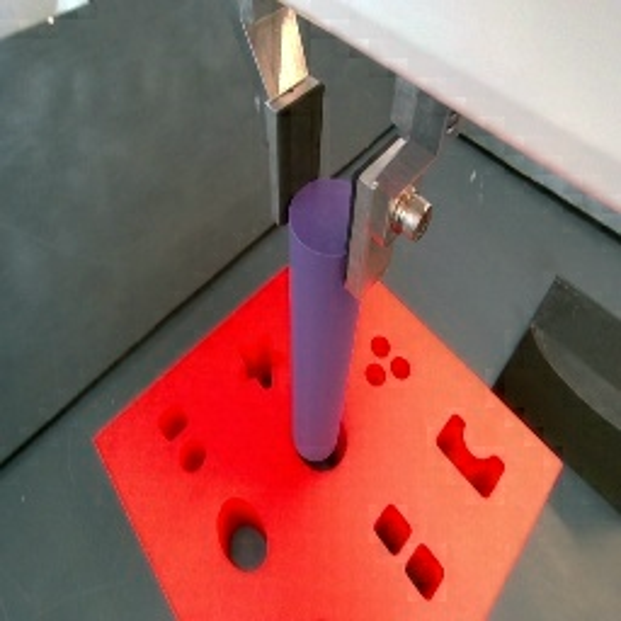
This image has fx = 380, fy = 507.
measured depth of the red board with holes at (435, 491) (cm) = 24
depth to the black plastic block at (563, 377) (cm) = 27
